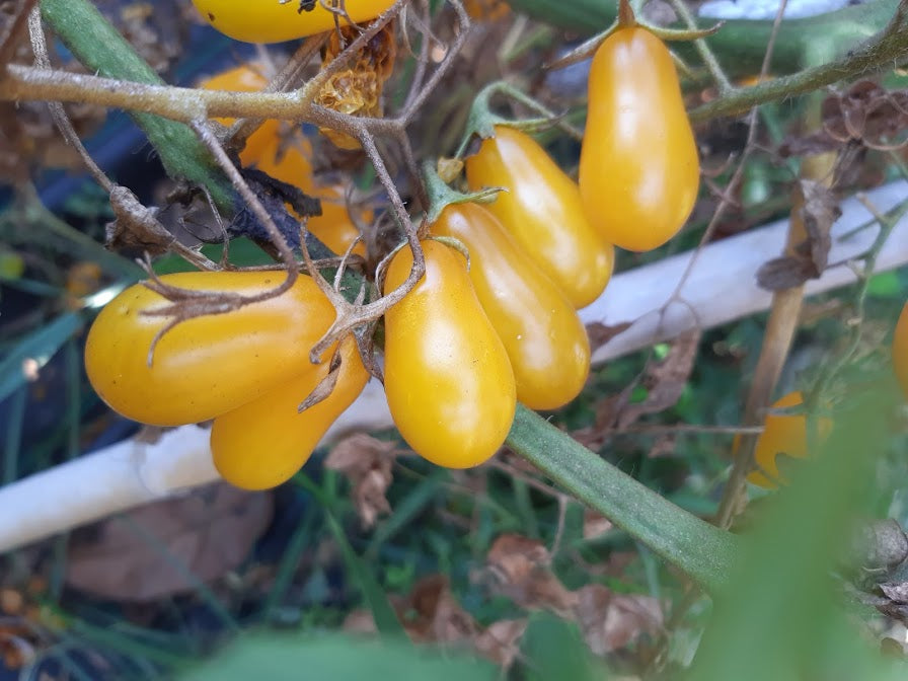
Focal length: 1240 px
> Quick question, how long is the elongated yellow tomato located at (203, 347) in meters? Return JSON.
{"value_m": 0.043}
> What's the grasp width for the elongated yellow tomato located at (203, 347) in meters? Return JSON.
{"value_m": 0.024}
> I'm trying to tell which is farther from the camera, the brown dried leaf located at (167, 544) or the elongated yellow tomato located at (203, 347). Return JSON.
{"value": "brown dried leaf"}
